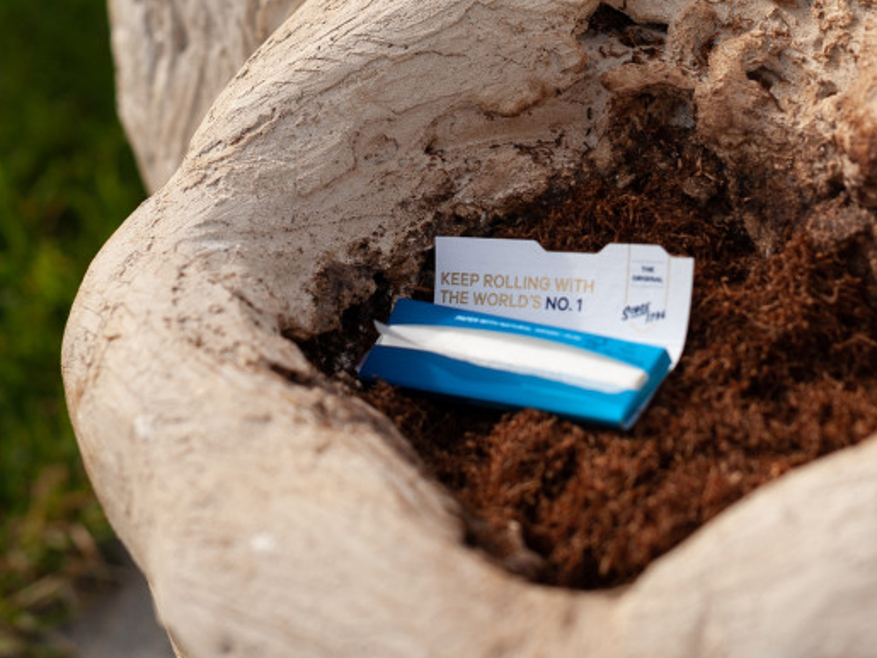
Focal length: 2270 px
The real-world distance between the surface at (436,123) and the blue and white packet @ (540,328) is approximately 0.06 meters.
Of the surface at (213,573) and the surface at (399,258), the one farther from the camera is the surface at (399,258).
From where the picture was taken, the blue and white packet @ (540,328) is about 0.57 meters away.
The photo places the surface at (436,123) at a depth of 0.60 meters.
